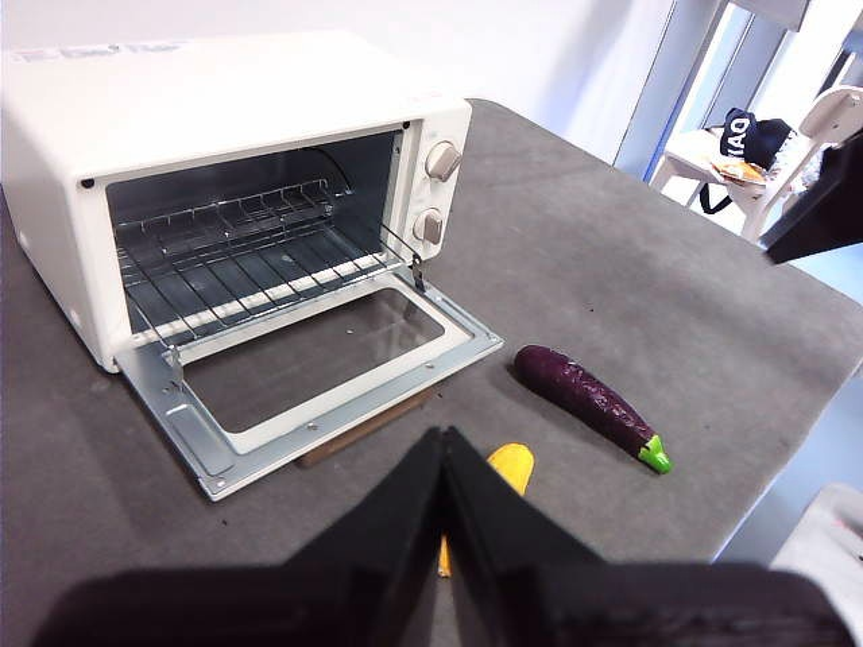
[INFO] the corn at pixel <510, 458> offset from gripper (L/R): 0.053 meters to the right
[INFO] remaining end effector advance to the corn at pixel <510, 458>: 0.306 meters
